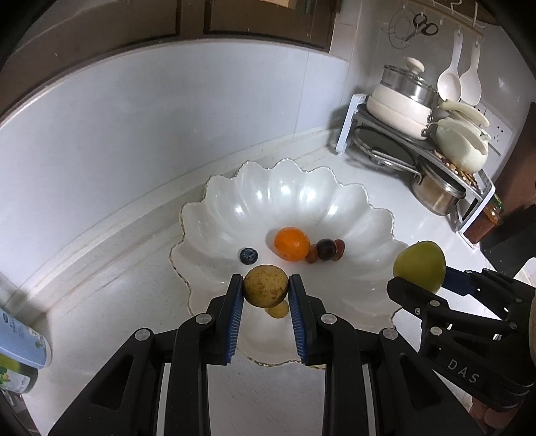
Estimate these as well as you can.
Held at the same distance in front of a wrist camera, which would block less of the view, the round orange citrus fruit at pixel [291, 242] or the small tan round fruit at pixel [267, 282]?
the small tan round fruit

Would `dist(the blueberry at pixel [248, 256]) > dist(the small tan round fruit at pixel [267, 282])` evaluate to true, with dist measured from the camera?
yes

Suppose the blueberry at pixel [248, 256] and the small tan round fruit at pixel [267, 282] traded spots. Would the blueberry at pixel [248, 256] then be farther from the camera than the small tan round fruit at pixel [267, 282]?
no

